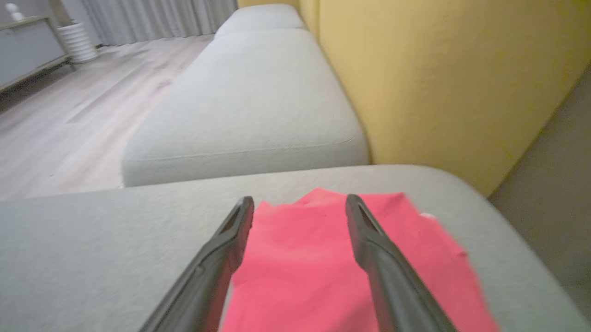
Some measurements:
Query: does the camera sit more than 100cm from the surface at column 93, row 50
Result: Yes.
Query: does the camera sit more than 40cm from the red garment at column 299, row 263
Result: No.
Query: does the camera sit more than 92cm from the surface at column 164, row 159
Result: No.
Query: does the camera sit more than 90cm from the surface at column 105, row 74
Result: Yes.
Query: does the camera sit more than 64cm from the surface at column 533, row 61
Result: No.
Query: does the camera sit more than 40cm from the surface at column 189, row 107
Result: Yes.
